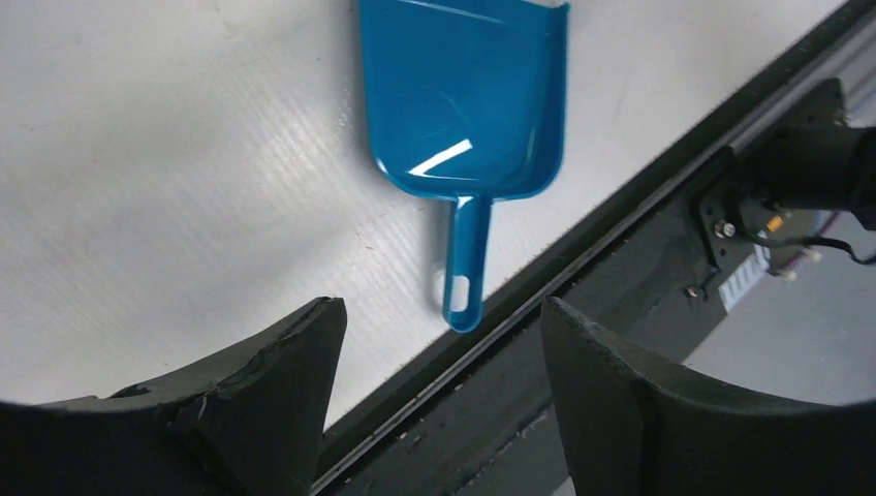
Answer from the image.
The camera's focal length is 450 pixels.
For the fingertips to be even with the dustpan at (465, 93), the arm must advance 14.6 centimetres.
